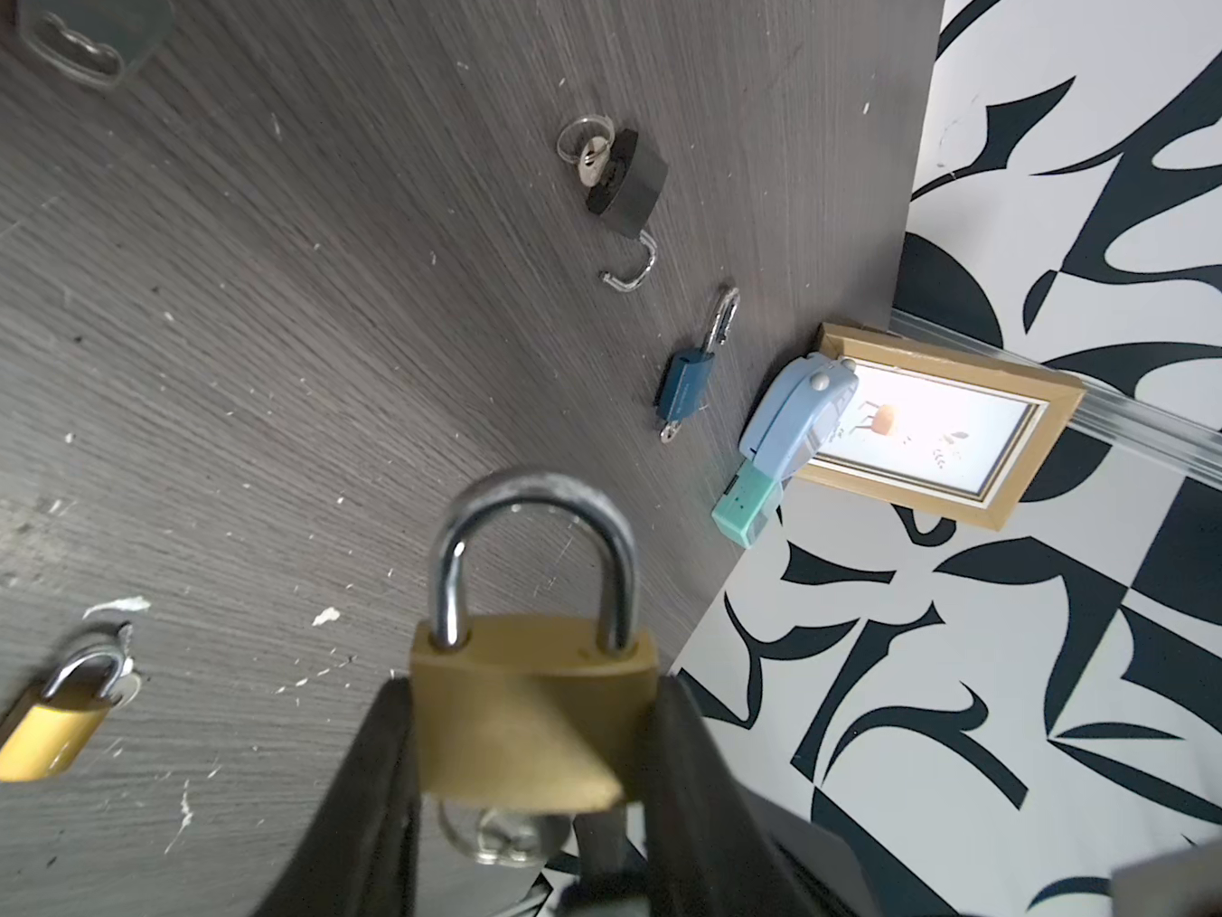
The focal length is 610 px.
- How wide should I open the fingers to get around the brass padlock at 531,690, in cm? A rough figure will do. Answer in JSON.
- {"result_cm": 3}
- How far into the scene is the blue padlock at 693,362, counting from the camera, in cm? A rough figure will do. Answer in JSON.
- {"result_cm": 34}
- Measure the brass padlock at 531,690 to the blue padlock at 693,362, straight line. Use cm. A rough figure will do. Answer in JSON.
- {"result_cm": 28}
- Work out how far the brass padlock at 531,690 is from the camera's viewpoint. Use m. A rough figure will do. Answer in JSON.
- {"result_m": 0.08}
